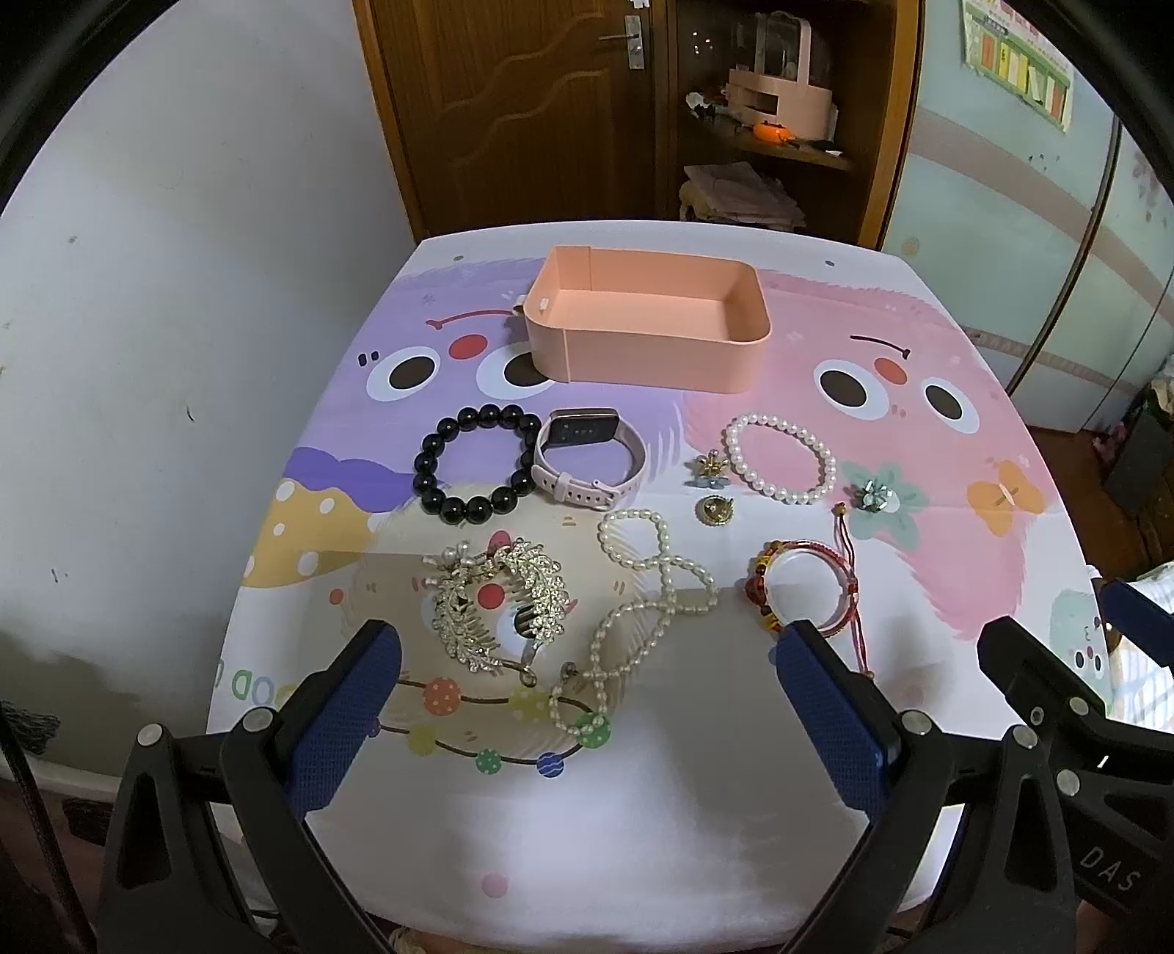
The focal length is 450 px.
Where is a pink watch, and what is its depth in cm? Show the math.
Pixel: (577, 425)
Edges: (534, 449), (646, 465)
Size in pixels = √((646 − 534)² + (465 − 449)²) = 113 px
Real size ≈ 7.0 cm
Depth = focal length × real size ÷ size in pixels = 450 × 7.0 ÷ 113 = 27.9 cm
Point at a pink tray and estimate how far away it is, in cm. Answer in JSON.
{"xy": [658, 319], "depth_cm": 35.6}
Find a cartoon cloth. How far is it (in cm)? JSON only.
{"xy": [690, 823], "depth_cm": 16.4}
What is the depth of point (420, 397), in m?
0.324
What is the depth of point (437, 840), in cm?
16.3
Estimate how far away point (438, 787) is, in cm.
17.8
